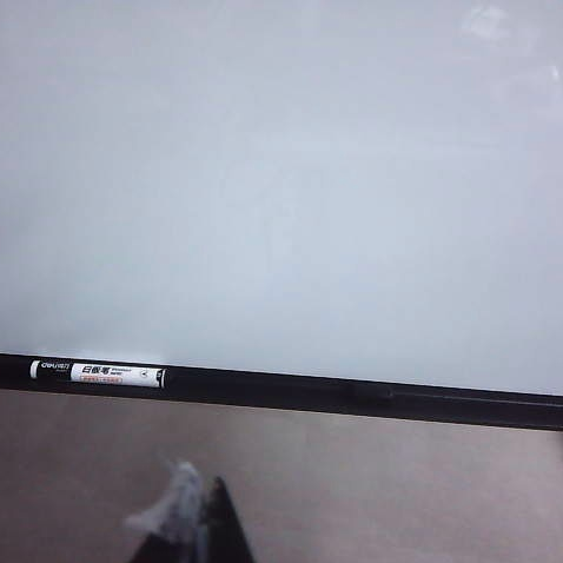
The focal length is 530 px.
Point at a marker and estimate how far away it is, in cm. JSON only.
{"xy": [45, 370], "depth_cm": 44.9}
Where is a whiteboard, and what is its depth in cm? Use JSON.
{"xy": [345, 189], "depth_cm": 37.3}
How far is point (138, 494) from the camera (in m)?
1.192
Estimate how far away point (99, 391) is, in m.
0.441
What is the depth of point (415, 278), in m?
0.400
